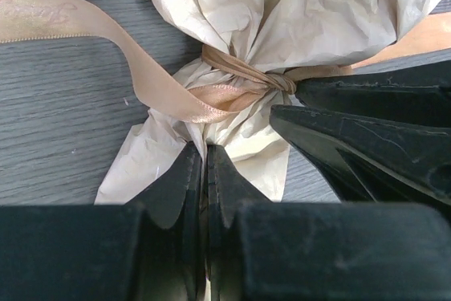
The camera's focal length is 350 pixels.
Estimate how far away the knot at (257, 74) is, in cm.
14.7
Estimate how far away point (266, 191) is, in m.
0.16
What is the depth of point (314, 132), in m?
0.12
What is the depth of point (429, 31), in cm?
24.3
